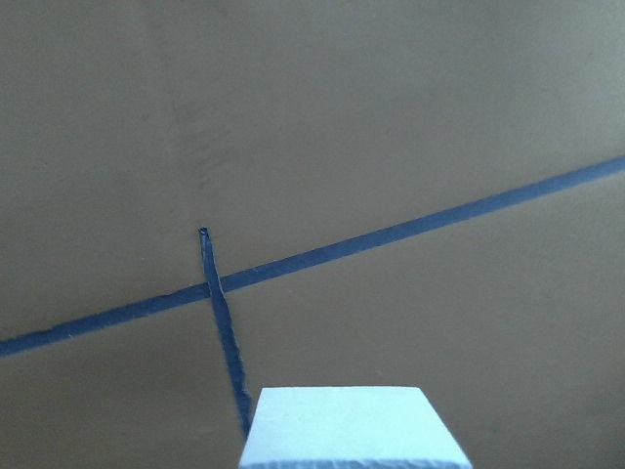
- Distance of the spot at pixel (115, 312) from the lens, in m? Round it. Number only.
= 0.27
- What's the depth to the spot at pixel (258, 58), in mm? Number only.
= 296
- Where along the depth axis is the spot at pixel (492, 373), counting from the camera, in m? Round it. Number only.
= 0.28
